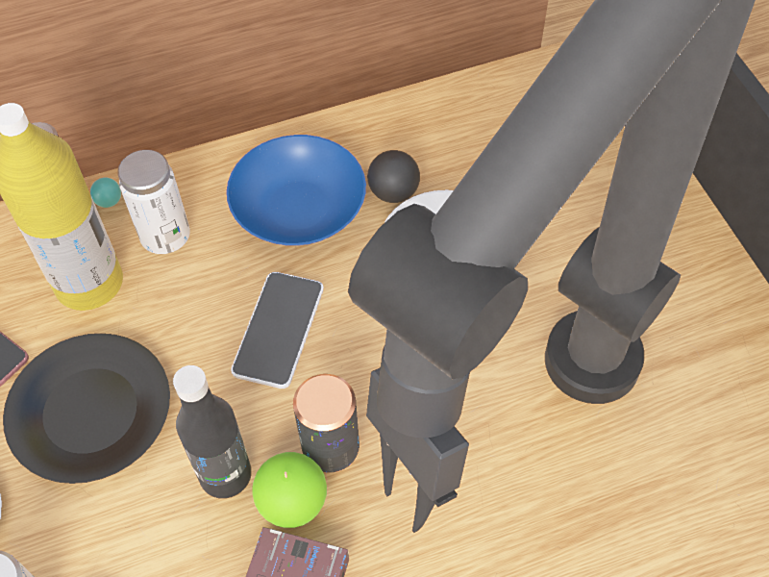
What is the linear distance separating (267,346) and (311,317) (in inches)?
2.59

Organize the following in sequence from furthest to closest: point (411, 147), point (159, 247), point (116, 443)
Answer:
point (411, 147) > point (159, 247) > point (116, 443)

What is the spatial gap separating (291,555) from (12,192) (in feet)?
1.577

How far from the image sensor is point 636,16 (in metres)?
0.637

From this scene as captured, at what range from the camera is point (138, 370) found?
120.5 centimetres

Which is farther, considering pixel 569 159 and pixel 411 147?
pixel 411 147

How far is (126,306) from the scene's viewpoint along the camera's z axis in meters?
1.266

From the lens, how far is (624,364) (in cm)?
117.3

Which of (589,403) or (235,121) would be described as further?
(235,121)

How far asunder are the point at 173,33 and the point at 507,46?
0.590 metres

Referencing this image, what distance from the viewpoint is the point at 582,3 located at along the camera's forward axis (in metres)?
2.673

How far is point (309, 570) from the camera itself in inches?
41.24

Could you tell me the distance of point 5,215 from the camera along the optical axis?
52.92 inches

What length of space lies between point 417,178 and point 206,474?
0.476 meters

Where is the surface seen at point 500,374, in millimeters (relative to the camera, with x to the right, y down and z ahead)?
(138, 103, 1208)

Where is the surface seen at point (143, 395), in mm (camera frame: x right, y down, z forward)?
(-283, 126, 1190)

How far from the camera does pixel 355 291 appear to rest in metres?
0.708
